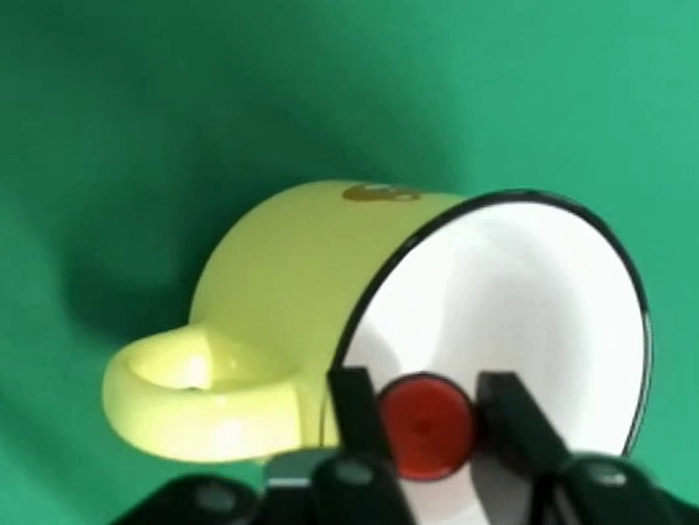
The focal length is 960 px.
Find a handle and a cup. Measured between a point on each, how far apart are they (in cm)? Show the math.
Handle: at (196, 394), depth ≈ 20.7 cm
Cup: at (510, 285), depth ≈ 26.1 cm
Difference across the image ≈ 8.6 cm
Depth difference = 26.1 - 20.7 = 5.4 cm
Total distance = sqrt(difference across the image^2 + depth difference^2) = sqrt(8.6^2 + 5.4^2) = 10.2 cm
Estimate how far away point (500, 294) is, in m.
0.264
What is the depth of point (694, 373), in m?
0.381
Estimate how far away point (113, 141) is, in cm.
24.8
